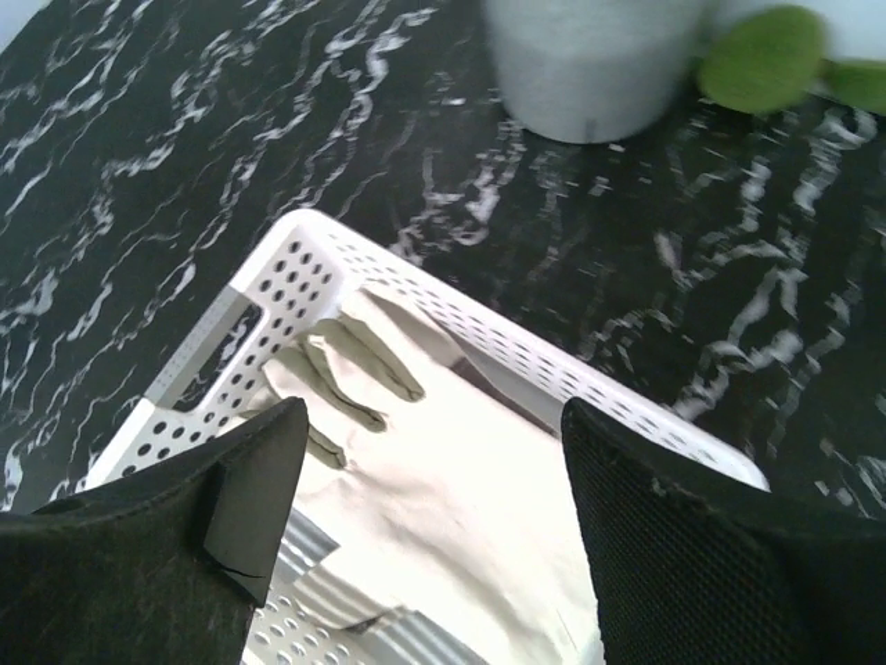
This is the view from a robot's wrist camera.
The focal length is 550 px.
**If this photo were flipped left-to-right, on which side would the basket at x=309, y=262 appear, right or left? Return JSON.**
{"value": "right"}

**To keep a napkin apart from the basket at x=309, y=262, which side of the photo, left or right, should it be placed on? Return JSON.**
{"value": "right"}

